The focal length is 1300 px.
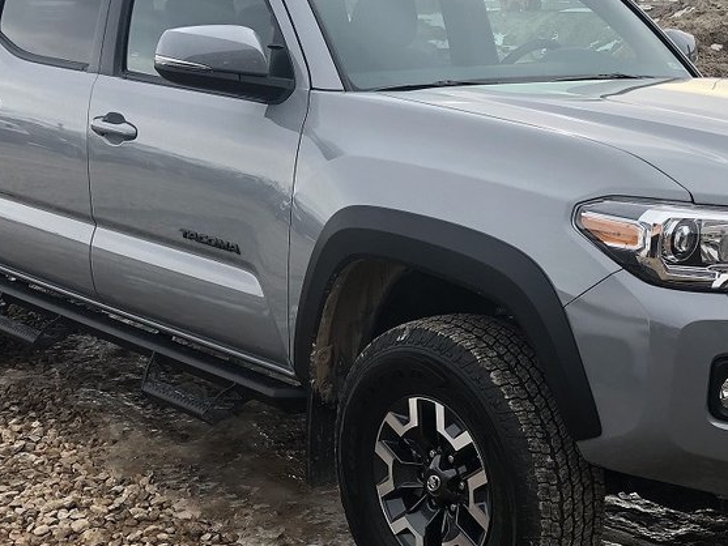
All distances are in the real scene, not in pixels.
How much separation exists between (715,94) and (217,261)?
1.64 metres

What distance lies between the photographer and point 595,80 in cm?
432

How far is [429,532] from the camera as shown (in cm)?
358

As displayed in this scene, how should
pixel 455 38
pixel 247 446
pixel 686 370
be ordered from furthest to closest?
pixel 247 446 > pixel 455 38 > pixel 686 370

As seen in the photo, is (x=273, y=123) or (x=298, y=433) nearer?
(x=273, y=123)

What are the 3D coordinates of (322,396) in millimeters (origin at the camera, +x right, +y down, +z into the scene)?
(-128, 382, 4020)

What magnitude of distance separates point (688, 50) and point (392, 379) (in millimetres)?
2220

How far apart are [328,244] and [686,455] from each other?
121 cm

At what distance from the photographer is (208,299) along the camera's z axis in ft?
14.0

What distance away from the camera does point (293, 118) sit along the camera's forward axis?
3.93m

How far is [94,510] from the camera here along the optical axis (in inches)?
183

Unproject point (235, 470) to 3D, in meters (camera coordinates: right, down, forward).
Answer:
(-0.49, 0.76, 4.97)

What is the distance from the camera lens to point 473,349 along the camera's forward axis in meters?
3.32

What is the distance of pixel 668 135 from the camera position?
10.8 ft

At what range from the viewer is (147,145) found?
4452mm

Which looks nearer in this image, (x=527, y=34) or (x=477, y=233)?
(x=477, y=233)

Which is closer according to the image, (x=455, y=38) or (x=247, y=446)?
(x=455, y=38)

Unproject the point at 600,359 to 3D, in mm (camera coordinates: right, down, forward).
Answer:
(563, 206, 3065)

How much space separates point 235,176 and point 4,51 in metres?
1.76

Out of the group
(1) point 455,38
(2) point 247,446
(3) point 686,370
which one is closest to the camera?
(3) point 686,370

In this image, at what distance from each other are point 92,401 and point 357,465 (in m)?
2.46

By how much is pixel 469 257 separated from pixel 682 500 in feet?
2.74

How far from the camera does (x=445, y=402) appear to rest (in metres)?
3.40
